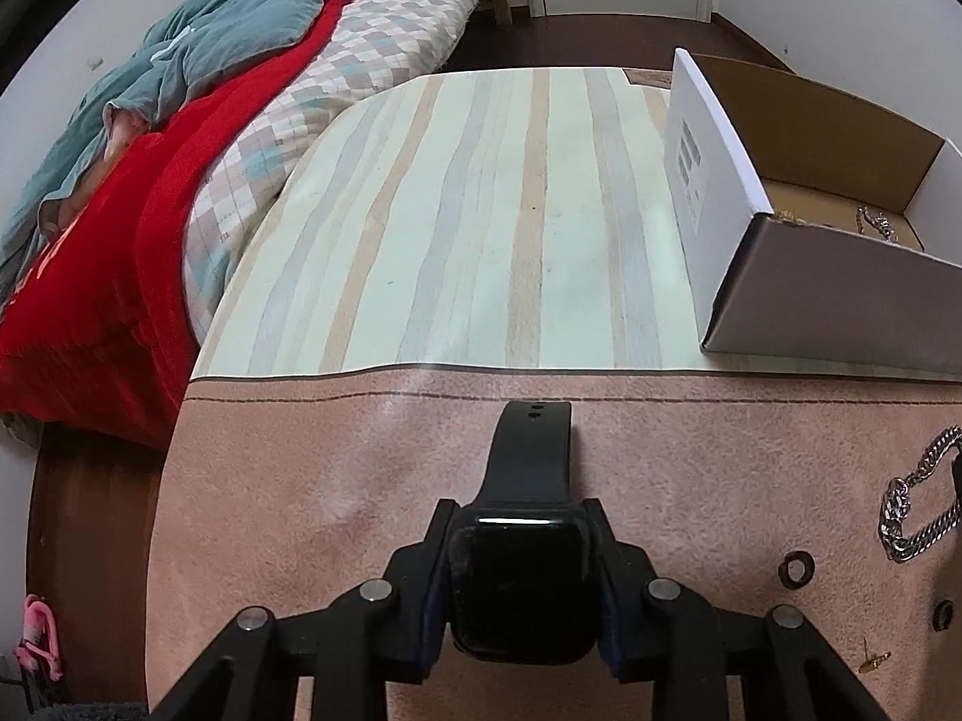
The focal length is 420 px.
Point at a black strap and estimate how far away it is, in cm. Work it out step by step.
Pixel: (530, 447)
Endpoints: (489, 453), (568, 453)
Size in pixels = 568 − 489 = 79 px
Actual size ≈ 2.1 cm
Depth = focal length × actual size ÷ size in pixels = 420 × 2.1 ÷ 79 = 11.2 cm
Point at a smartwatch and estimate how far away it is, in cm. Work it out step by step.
Pixel: (522, 570)
Endpoints: (447, 536), (591, 530)
Size in pixels = √((591 − 447)² + (536 − 530)²) = 144 px
Actual size ≈ 3.1 cm
Depth = focal length × actual size ÷ size in pixels = 420 × 3.1 ÷ 144 = 9.0 cm
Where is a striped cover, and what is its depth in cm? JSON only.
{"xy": [465, 219], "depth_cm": 18.8}
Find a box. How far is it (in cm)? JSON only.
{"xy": [758, 142], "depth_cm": 15.9}
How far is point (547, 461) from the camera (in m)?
0.103
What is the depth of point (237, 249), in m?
0.211
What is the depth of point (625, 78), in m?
0.237
